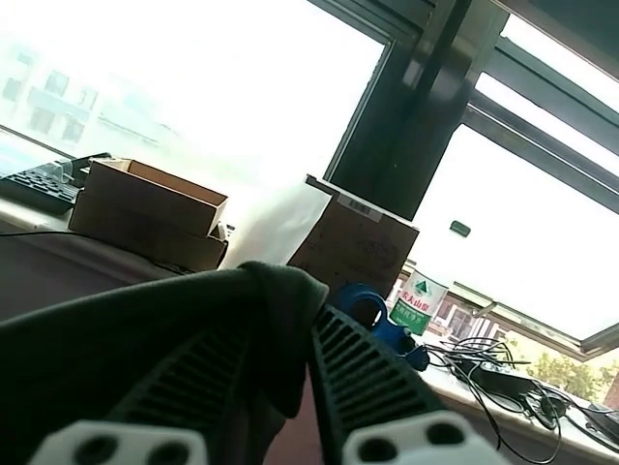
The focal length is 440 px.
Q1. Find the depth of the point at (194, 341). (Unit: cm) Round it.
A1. 10

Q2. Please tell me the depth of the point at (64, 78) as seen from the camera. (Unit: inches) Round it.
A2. 31

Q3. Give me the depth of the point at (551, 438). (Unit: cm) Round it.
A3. 60

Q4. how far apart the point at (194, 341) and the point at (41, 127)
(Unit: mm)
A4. 854

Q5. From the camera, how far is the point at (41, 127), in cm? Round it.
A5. 80

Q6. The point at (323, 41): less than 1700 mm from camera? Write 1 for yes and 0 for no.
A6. 1

